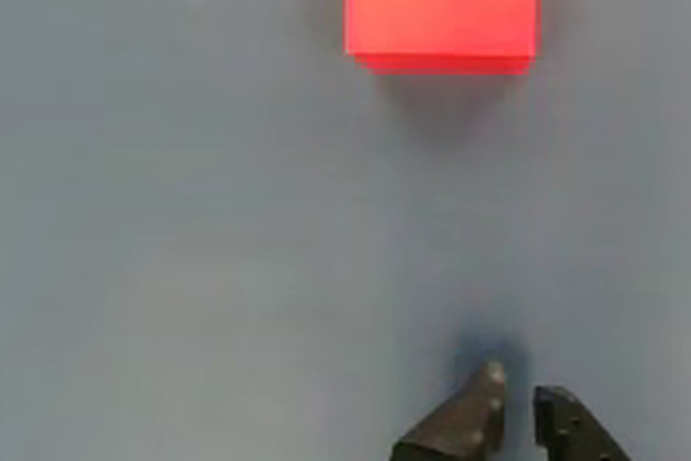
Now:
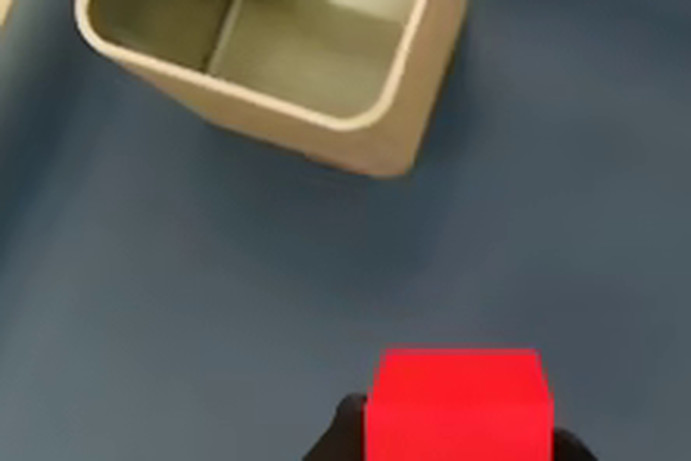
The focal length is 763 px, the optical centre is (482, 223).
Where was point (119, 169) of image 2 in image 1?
out of view
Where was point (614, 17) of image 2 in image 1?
out of view
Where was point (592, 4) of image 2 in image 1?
out of view
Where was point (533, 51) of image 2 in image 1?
out of view
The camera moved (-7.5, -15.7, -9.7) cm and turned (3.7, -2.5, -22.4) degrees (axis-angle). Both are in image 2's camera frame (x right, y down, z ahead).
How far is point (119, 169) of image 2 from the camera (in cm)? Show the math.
Same point in image 1: out of view, so can't triangulate
Depth ≈ 24.5 cm
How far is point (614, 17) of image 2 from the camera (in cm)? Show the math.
Same point in image 1: out of view, so can't triangulate
Depth ≈ 23.9 cm
